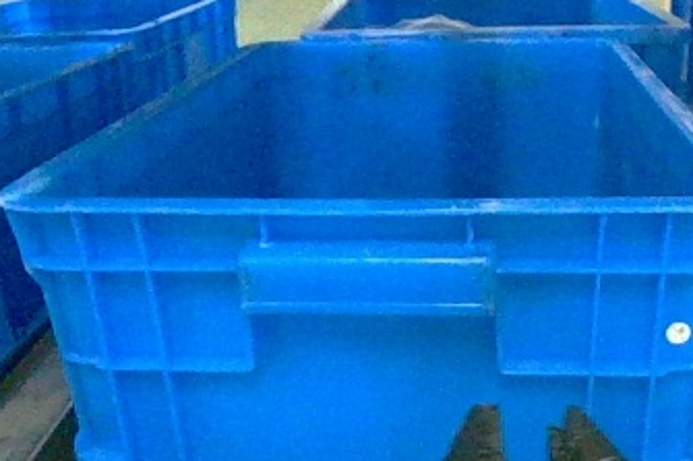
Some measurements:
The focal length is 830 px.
Q: how far are the fingertips from the big crate seen at column 336, row 244? Answer: 24.2 centimeters
